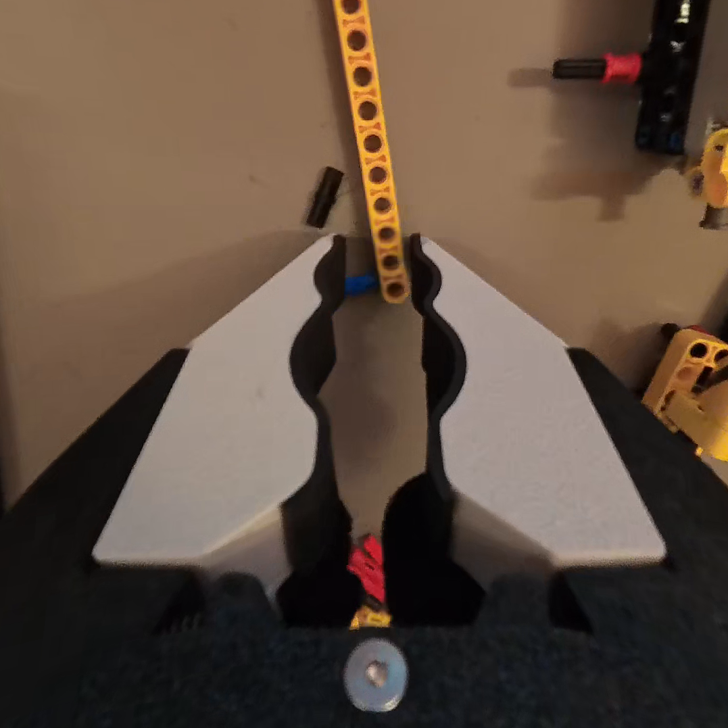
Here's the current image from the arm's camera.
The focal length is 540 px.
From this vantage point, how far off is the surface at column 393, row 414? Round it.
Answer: 18 centimetres.
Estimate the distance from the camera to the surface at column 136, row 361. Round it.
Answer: 17 centimetres.
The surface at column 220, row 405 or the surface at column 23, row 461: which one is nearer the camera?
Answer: The surface at column 220, row 405.
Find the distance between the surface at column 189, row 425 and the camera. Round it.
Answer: 8 centimetres.
